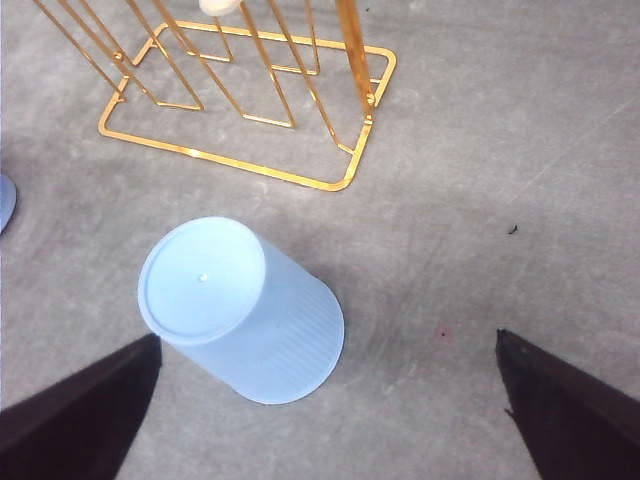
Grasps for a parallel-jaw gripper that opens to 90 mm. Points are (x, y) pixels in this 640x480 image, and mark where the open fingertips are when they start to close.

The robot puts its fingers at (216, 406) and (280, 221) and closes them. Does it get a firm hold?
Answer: Yes

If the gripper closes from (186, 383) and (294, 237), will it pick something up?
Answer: Yes

